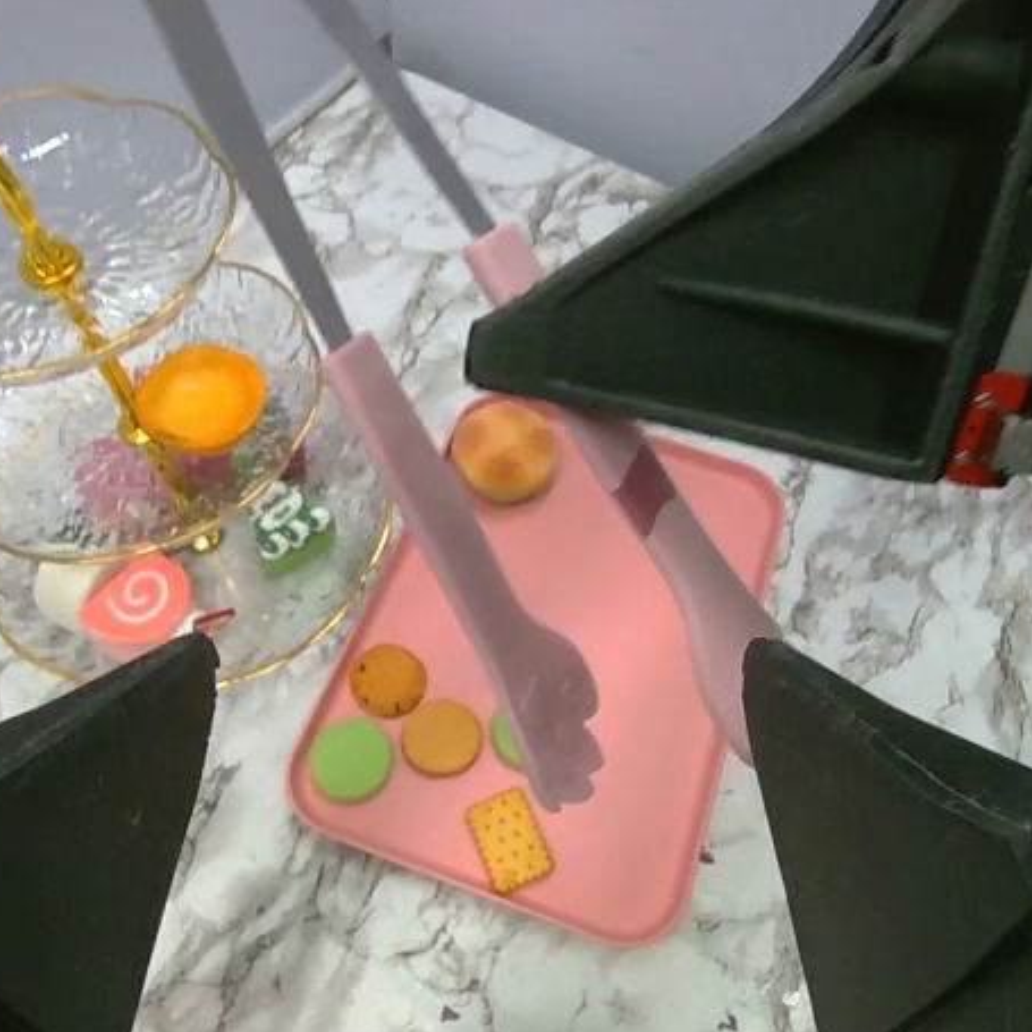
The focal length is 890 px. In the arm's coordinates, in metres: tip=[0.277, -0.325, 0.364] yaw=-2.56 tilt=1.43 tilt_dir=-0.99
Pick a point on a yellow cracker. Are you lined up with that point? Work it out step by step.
Yellow cracker: pixel (513, 847)
Going straight down, the gripper lands at: (480, 950)
Gap right in the image ≈ 0.016 m
Gap up in the image ≈ 0.048 m
Image right, in the arm's axes = (cos(yaw), sin(yaw)) = (cos(-2.56), sin(-2.56)) = (-0.836, -0.549)
Image up, in the arm's axes = (-sin(yaw), cos(yaw)) = (0.549, -0.836)
Move = gap right * image right + gap up * image up = 0.016 * (-0.836, -0.549) + 0.048 * (0.549, -0.836) = (0.013, -0.049) m
New position = tip + move = (0.277, -0.325) + (0.013, -0.049) = (0.290, -0.374) m
Distance to move = sqrt(0.013^2 + (-0.049)^2) = 0.051 m
Lined up (within 0.02 m)? 0.051 >= 0.02, so no
